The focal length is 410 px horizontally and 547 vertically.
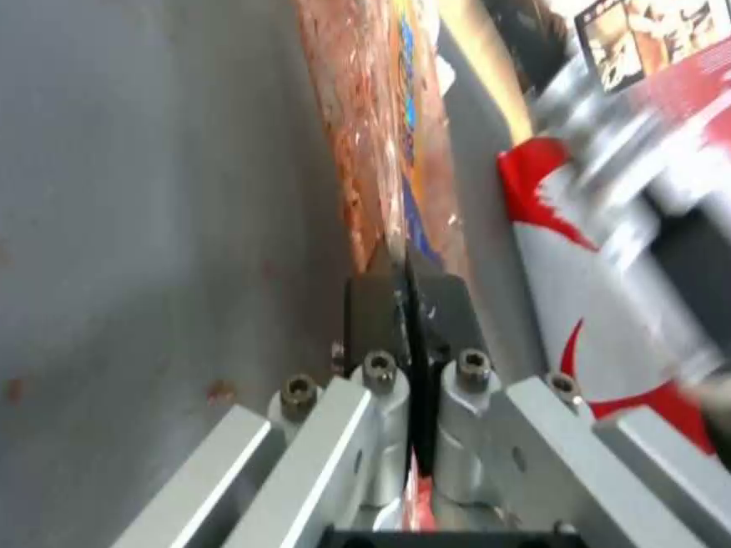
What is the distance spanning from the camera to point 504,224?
42.7 cm

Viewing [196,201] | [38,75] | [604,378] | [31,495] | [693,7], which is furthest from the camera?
[693,7]

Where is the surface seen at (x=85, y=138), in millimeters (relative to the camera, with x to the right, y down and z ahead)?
(-79, -29, 112)

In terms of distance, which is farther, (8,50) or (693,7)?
(693,7)

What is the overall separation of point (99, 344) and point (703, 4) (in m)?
1.631

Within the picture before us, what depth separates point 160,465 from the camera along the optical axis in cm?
10.6

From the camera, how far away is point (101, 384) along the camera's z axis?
0.100 metres

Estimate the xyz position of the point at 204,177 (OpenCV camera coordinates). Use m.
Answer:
(-0.056, -0.026, 0.141)

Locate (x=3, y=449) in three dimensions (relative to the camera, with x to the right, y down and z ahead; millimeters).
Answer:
(-76, 28, 83)

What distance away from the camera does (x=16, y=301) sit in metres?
0.091

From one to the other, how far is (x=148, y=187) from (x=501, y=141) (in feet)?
1.563

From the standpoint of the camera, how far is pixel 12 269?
9.2cm

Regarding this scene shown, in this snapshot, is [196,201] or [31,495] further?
[196,201]

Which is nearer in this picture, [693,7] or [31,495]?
[31,495]

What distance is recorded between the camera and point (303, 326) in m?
0.160

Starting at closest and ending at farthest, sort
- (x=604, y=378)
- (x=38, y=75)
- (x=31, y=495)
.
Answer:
(x=31, y=495)
(x=38, y=75)
(x=604, y=378)

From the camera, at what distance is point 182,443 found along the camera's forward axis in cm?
11.2

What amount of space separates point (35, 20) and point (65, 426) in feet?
0.275

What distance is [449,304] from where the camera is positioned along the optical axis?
0.118 m

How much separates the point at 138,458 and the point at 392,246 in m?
0.087

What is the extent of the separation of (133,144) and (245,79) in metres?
0.061

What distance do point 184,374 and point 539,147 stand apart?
0.395m

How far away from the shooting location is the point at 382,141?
0.142 meters
